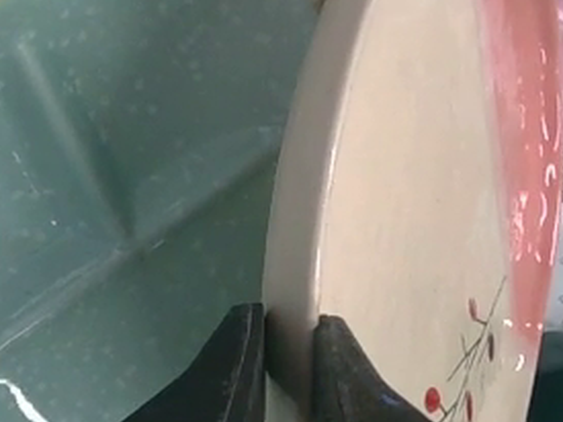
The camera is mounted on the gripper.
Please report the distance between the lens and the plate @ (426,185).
The depth at the plate @ (426,185) is 22.3 centimeters.
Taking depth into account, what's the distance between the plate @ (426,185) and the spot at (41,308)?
Measured point to point, the plate @ (426,185) and the spot at (41,308) are 10.7 centimeters apart.
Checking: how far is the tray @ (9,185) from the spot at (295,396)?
The tray @ (9,185) and the spot at (295,396) sit about 8.7 centimeters from each other.
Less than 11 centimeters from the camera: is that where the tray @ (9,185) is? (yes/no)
No
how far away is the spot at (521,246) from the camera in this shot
Seen from the camera, the spot at (521,246) lies at a depth of 27.4 centimeters.
